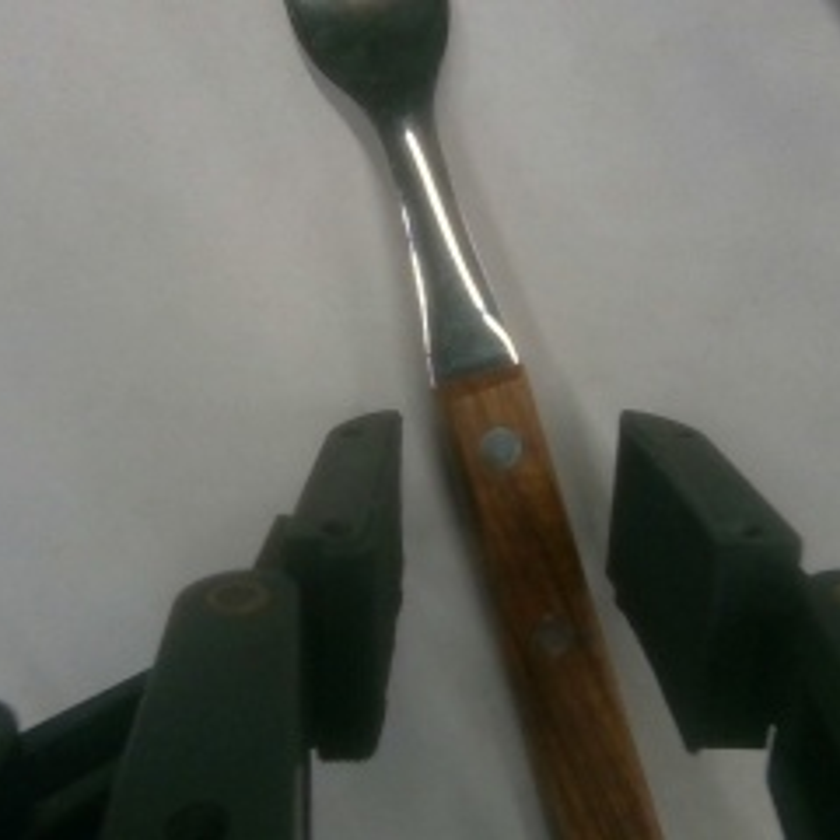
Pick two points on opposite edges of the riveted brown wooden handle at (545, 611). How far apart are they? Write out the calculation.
Physical span ~ 1.4 cm
Endpoints: (498, 626), (589, 599)
Span in the image = sqrt((589 - 498)**2 + (626 - 599)**2) = 95 px
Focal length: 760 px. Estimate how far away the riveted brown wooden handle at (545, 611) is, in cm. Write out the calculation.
Distance = focal length * physical span / span in the image = 760 * 1.4 / 95 = 11.2 cm
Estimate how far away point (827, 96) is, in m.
0.118
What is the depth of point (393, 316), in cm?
11.8
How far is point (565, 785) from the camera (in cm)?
10.8
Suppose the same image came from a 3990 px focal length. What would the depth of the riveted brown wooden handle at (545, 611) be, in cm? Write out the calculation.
Distance = focal length * physical span / span in the image = 3990 * 1.4 / 95 = 58.8 cm
